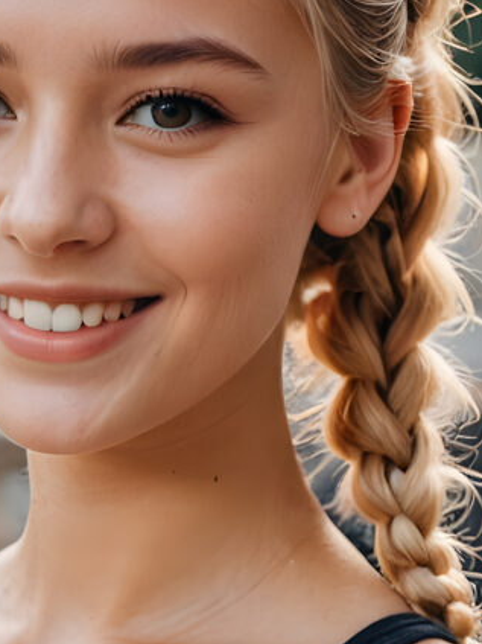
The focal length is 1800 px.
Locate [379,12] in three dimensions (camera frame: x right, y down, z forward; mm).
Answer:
(117, -263, 1556)

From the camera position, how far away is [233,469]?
1606mm

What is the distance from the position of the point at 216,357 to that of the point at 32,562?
378 millimetres

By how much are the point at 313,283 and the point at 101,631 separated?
0.39 m

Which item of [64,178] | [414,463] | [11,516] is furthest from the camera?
[11,516]

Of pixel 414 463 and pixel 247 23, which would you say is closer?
pixel 247 23

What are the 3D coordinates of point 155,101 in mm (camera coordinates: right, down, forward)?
(-68, -176, 1440)

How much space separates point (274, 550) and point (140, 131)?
1.31 feet

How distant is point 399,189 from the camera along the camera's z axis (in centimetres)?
173

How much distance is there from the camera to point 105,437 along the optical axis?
4.84 feet

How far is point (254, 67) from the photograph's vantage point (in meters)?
1.45

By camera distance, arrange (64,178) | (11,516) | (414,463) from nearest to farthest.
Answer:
(64,178), (414,463), (11,516)

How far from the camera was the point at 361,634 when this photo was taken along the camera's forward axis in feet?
4.75

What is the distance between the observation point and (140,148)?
1.44 metres

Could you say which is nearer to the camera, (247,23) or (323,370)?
(247,23)

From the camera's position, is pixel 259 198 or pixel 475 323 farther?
pixel 475 323

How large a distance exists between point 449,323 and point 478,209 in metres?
0.14

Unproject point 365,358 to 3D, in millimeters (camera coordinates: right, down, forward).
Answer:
(119, 35, 1732)

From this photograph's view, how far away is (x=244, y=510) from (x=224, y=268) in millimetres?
267

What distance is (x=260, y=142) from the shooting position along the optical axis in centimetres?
146

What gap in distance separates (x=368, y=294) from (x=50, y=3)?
47 cm

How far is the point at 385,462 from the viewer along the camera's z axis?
172cm

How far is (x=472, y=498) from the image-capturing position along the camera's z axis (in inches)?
78.9
